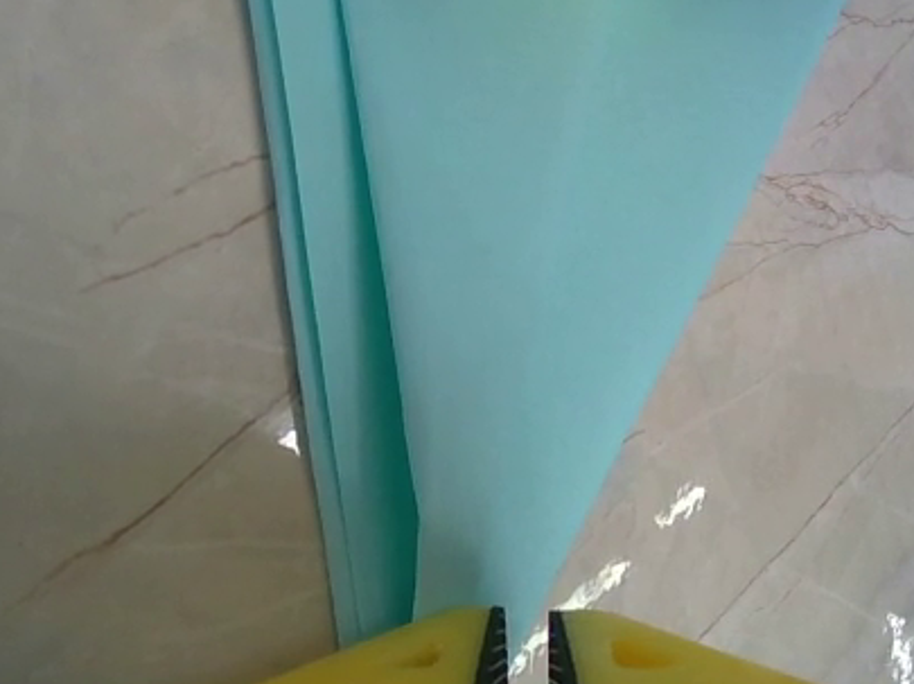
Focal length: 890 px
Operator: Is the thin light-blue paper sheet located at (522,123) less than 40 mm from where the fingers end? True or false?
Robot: false
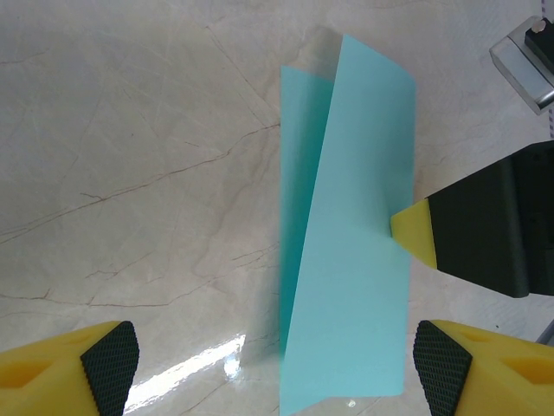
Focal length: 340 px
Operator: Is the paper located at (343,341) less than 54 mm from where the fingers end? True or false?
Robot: false
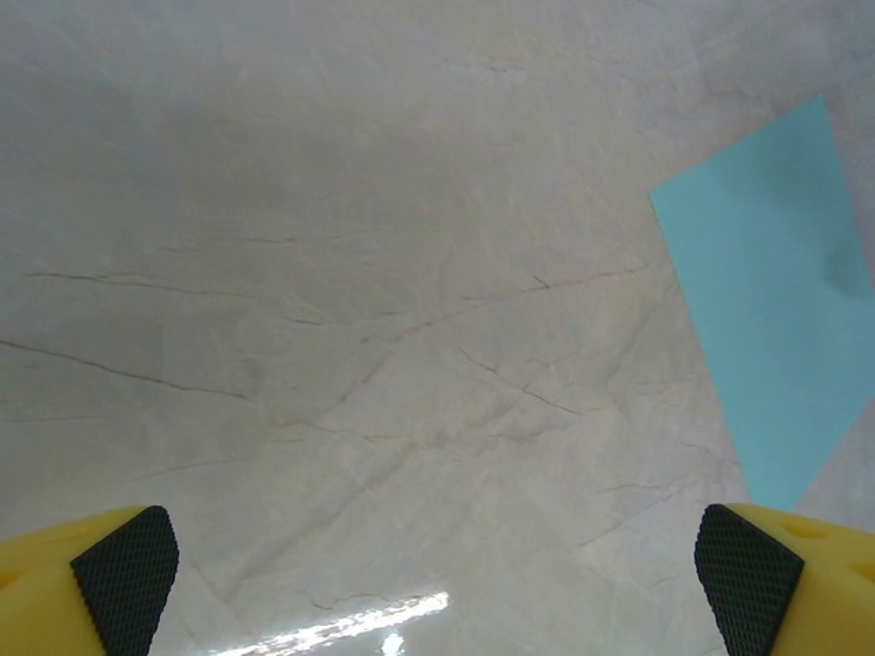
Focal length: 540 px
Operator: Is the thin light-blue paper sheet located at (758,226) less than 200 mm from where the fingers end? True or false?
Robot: false
